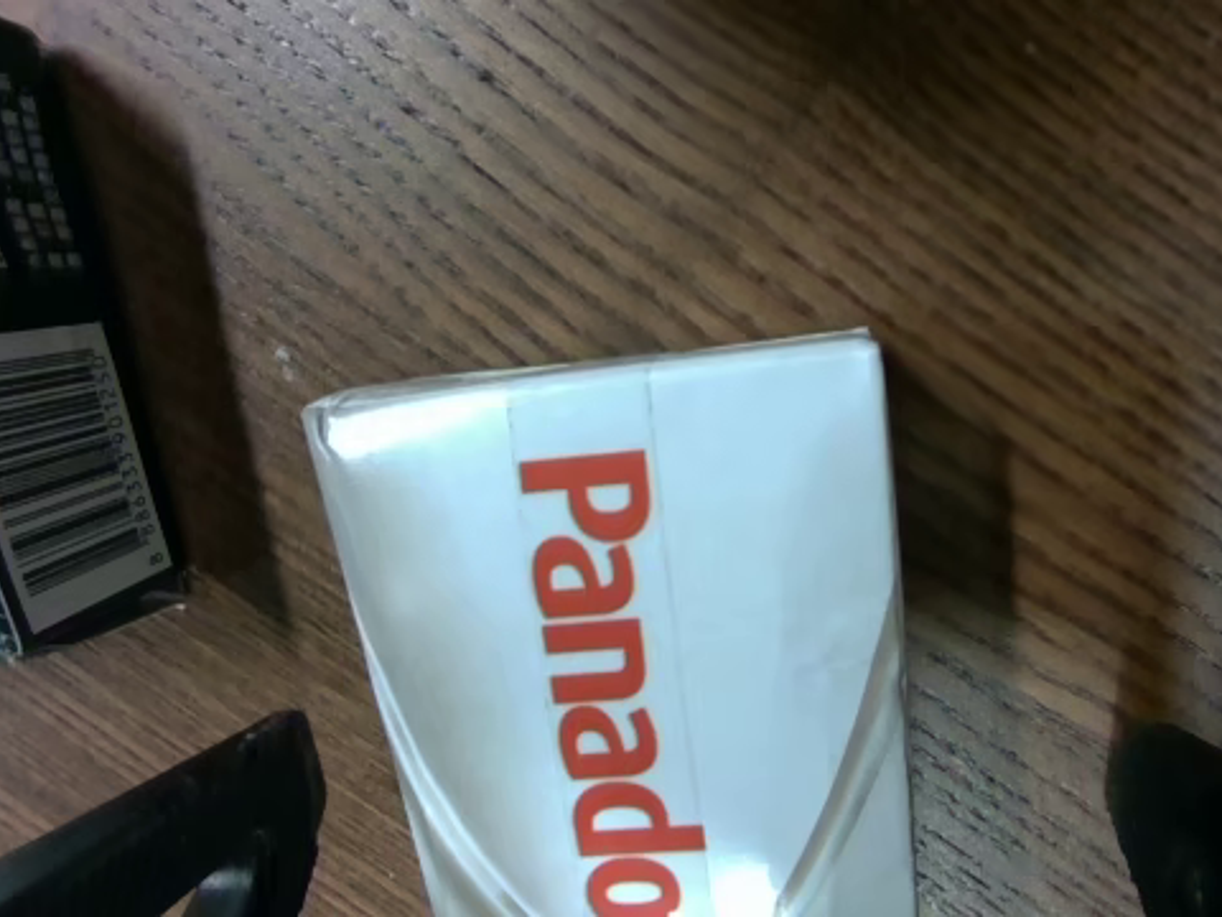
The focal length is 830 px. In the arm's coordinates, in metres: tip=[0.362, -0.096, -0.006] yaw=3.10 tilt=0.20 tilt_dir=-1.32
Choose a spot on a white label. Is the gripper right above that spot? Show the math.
White label: at (29, 380)
Going straight down, the gripper lands at: (736, 758)
Gap right in the picture: about -0.074 m
Gap up in the picture: about 0.043 m
Picture right, in the arm's axes = (cos(yaw), sin(yaw)) = (cos(3.10), sin(3.10)) = (-0.999, 0.042)
Picture up, in the arm's axes = (-sin(yaw), cos(yaw)) = (-0.042, -0.999)
Move = gap right * picture right + gap up * picture up = -0.074 * (-0.999, 0.042) + 0.043 * (-0.042, -0.999) = (0.072, -0.046) m
New position = tip + move = (0.362, -0.096) + (0.072, -0.046) = (0.434, -0.142) m
Length of the move = sqrt(0.072^2 + (-0.046)^2) = 0.085 m
Lined up (within 0.02 m)? 0.085 >= 0.02, so no
